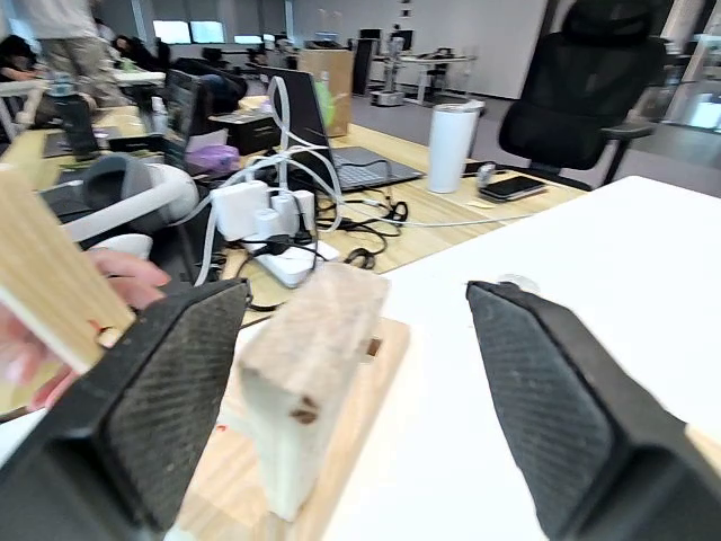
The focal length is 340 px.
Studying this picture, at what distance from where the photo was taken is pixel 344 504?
9.51 inches

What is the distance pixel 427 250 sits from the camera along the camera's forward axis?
1.868ft

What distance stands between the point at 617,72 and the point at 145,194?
1.647m

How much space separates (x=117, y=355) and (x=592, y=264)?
0.616 metres

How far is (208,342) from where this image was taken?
0.075 meters

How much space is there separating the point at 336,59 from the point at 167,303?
1273mm

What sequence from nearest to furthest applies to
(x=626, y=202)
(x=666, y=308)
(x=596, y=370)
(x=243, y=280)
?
(x=596, y=370) → (x=243, y=280) → (x=666, y=308) → (x=626, y=202)

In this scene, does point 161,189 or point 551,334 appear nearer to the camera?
point 551,334

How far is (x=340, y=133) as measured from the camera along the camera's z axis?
1.241 m

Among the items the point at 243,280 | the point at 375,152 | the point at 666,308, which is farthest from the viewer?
the point at 375,152

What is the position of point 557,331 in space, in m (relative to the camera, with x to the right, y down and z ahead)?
(0.037, 0.010, 0.063)

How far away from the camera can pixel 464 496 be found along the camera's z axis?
0.817ft

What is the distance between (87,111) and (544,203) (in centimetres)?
116.2

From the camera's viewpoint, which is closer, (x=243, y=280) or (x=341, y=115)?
(x=243, y=280)

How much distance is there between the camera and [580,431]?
0.055 meters

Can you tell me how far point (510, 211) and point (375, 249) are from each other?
32.7cm

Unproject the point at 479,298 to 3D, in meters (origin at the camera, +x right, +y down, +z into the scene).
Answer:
(0.032, 0.005, 0.089)

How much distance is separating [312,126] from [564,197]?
0.572m

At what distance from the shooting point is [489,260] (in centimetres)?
52.9

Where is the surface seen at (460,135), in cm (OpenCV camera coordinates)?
(20.4, -28.7, 68.3)

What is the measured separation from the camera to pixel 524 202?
29.03 inches

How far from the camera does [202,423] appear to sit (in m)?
0.074

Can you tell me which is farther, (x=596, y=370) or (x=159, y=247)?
(x=159, y=247)
